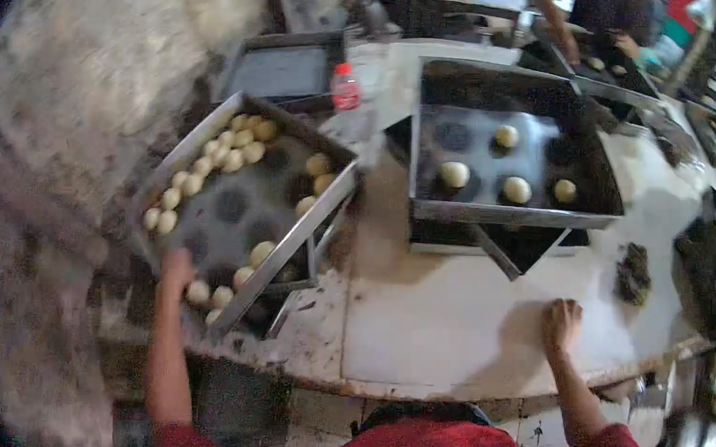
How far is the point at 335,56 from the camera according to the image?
0.829 metres

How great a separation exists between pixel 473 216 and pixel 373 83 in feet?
1.808

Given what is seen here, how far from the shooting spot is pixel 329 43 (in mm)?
865

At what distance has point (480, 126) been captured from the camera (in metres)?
0.547

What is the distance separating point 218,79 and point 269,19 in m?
0.455

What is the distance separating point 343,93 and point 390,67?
1.044 ft

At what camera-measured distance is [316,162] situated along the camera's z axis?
569 mm

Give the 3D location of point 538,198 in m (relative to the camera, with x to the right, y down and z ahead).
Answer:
(0.331, -0.047, 0.461)

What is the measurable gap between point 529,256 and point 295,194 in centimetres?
45.2

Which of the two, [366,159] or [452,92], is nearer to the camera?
[452,92]

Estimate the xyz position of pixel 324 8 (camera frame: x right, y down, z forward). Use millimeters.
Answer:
(-297, -1514, 1645)

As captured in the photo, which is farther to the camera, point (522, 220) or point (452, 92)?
point (452, 92)

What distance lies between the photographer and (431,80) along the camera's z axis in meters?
0.577

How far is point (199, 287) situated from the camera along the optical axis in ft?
1.571

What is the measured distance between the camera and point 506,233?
472mm

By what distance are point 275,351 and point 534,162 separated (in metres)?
0.658

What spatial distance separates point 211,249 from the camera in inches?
20.13

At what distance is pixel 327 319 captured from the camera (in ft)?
1.889

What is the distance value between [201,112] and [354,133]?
54.8 centimetres

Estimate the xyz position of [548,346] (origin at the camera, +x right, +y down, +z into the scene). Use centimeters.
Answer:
(35.9, 24.4, 43.6)
